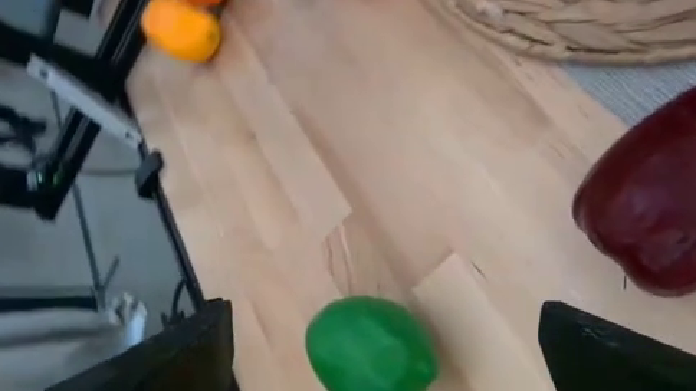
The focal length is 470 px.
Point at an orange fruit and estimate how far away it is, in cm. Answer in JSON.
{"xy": [179, 26], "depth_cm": 46.3}
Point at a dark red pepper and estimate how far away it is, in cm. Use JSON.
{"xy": [690, 187], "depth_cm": 17.1}
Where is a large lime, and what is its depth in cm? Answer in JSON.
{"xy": [368, 341], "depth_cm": 26.5}
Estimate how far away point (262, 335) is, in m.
0.407
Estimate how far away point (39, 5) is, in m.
0.662
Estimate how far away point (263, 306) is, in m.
0.409
